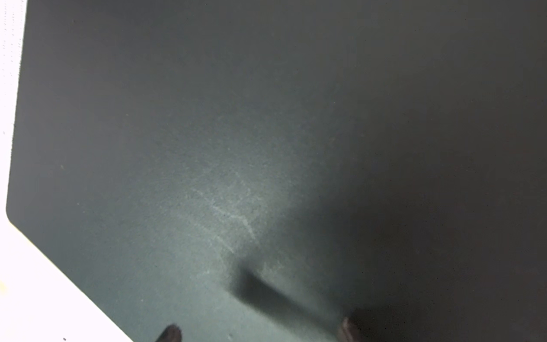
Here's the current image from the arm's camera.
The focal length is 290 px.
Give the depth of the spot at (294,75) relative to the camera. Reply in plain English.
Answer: Estimated at 8.2cm.
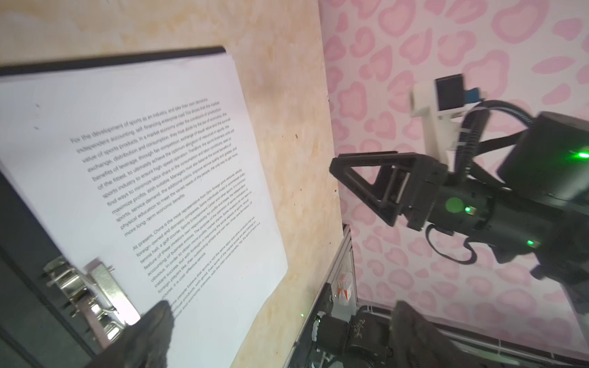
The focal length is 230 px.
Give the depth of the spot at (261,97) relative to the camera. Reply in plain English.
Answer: Estimated at 33.2cm.
